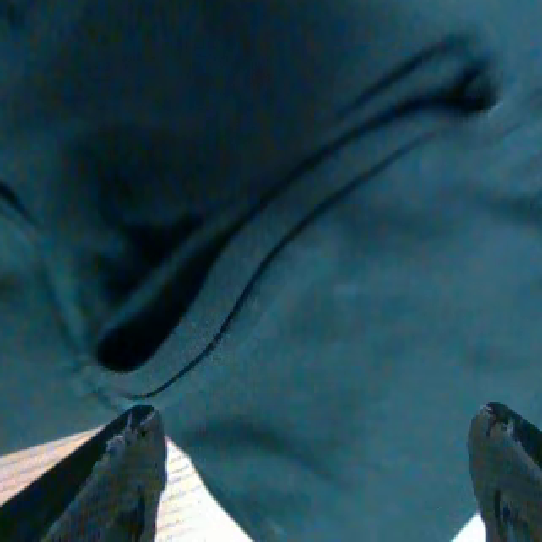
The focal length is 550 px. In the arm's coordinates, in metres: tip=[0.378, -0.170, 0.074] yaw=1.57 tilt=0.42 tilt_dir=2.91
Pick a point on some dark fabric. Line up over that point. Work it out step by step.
Dark fabric: at (480, 135)
Going straight down, the gripper lands at: (288, 333)
Error right in the picture: about 0.060 m
Error up in the picture: about 0.064 m
Picture right, in the arm's axes = (cos(yaw), sin(yaw)) = (cos(1.57), sin(1.57)) = (0.001, 1.000)
Picture up, in the arm's axes = (-sin(yaw), cos(yaw)) = (-1.000, 0.001)
Move = error right * picture right + error up * picture up = 0.060 * (0.001, 1.000) + 0.064 * (-1.000, 0.001) = (-0.064, 0.060) m
New position = tip + move = (0.378, -0.170) + (-0.064, 0.060) = (0.314, -0.110) m
Length of the move = sqrt((-0.064)^2 + 0.060^2) = 0.088 m
Lined up before moving (within 0.02 m)? 0.088 >= 0.02, so no
